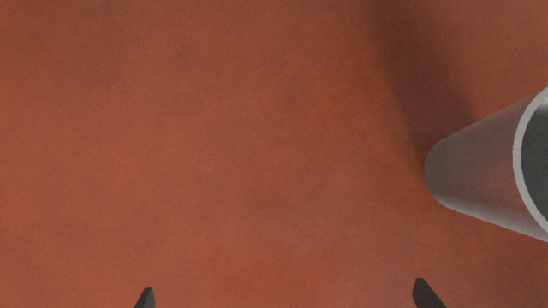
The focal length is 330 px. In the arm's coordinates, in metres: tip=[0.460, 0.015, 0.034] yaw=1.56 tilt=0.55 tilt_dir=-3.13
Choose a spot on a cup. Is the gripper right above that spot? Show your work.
Cup: at (493, 168)
Where the gripper would land: (279, 259)
Error right in the image: about 0.081 m
Error up in the image: about 0.048 m
Image right, in the arm's axes = (cos(yaw), sin(yaw)) = (cos(1.56), sin(1.56)) = (0.011, 1.000)
Image up, in the arm's axes = (-sin(yaw), cos(yaw)) = (-1.000, 0.011)
Move = error right * image right + error up * image up = 0.081 * (0.011, 1.000) + 0.048 * (-1.000, 0.011) = (-0.047, 0.082) m
Target = tip + move = (0.460, 0.015) + (-0.047, 0.082) = (0.413, 0.097) m
Distance to move = sqrt((-0.047)^2 + 0.082^2) = 0.095 m
Lined up (within 0.02 m)? 0.095 >= 0.02, so no
